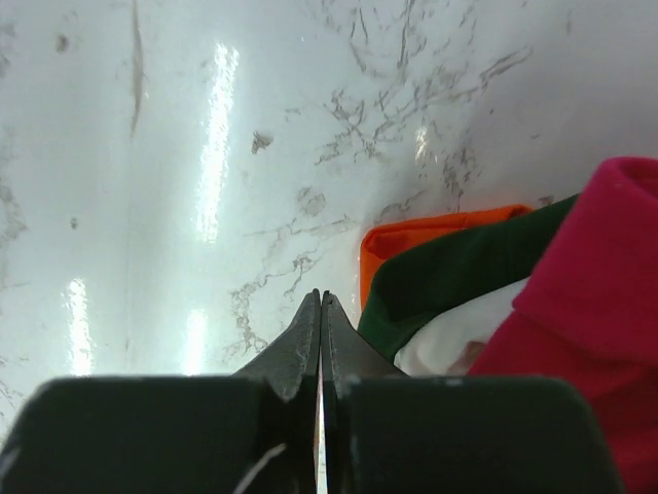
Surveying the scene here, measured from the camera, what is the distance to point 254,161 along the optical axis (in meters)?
0.17

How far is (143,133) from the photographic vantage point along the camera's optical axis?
168 millimetres

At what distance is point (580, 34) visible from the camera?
0.14m

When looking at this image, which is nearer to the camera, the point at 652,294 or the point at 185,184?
the point at 652,294

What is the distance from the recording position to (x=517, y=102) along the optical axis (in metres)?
0.15

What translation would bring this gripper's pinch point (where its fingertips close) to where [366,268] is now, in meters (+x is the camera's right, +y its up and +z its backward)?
(0.019, 0.012, -0.022)

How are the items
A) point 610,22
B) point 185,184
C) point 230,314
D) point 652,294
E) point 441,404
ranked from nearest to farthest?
1. point 441,404
2. point 652,294
3. point 610,22
4. point 185,184
5. point 230,314

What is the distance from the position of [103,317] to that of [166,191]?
0.09m

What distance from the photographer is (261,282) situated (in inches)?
7.68

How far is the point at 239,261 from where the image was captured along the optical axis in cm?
19.1

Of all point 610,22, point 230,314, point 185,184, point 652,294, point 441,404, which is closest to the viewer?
point 441,404

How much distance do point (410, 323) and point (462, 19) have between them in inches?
4.30

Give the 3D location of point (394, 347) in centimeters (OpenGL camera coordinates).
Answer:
(2.6, -3.9, -15.7)

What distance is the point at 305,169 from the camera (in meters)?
0.17

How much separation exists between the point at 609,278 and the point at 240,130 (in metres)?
0.14

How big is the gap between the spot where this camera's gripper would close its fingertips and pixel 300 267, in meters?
0.04

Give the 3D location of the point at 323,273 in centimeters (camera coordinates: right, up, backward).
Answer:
(-0.2, -1.2, -18.9)

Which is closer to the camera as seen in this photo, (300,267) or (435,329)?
(435,329)

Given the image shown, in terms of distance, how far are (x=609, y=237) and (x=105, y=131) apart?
0.599 feet

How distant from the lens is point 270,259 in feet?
0.62

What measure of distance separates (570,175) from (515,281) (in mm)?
58

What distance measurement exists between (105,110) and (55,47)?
0.03m

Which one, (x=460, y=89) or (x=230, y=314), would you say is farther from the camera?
(x=230, y=314)

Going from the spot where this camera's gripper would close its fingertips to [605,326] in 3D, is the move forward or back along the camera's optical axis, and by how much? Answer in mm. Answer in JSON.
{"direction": "back", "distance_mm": 58}

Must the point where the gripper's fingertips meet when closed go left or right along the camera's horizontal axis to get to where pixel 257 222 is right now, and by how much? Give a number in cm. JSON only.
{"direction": "left", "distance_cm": 2.9}

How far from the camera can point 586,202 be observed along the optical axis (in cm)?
9.0

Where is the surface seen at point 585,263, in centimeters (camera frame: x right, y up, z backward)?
(5.9, -0.4, -9.1)
